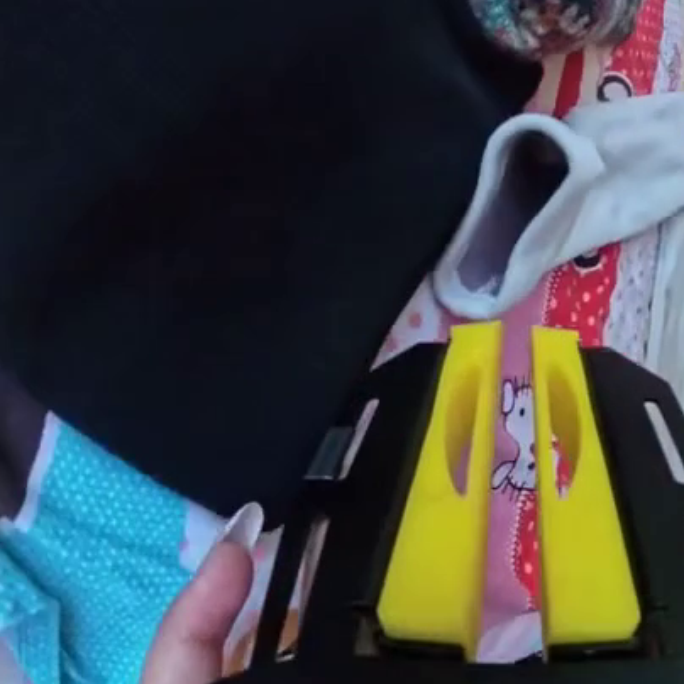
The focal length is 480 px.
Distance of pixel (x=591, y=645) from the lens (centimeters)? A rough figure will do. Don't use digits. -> five centimetres
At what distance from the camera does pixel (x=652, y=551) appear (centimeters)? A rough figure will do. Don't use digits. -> six centimetres
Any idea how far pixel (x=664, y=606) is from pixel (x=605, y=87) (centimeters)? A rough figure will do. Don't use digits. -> forty-one centimetres
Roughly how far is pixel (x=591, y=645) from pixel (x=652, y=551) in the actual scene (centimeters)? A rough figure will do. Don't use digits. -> two centimetres
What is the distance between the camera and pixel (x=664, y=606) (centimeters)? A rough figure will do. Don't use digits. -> five centimetres
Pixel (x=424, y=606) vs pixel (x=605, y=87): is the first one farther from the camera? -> no
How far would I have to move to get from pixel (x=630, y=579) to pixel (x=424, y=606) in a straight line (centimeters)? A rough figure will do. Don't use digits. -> three centimetres
